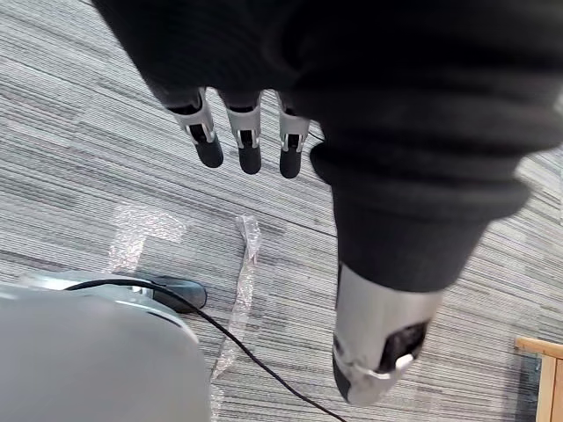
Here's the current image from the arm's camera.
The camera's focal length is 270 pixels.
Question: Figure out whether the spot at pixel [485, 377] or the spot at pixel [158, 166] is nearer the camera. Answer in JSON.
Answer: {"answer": "spot at pixel [158, 166]"}

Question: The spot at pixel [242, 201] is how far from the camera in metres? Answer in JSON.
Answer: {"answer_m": 0.610}

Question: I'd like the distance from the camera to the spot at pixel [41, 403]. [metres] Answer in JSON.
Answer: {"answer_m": 0.108}

